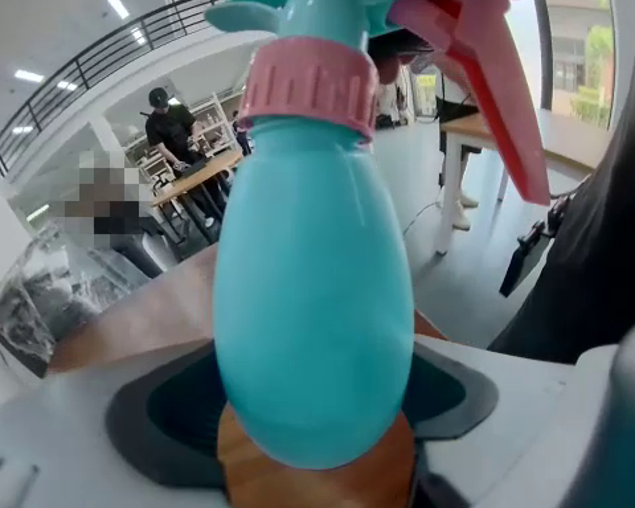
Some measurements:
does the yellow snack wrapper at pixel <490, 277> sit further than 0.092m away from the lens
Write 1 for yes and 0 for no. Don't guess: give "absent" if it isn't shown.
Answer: absent
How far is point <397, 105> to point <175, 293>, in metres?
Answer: 4.601
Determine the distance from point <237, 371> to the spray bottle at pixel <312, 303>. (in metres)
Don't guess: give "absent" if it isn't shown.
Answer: 0.033
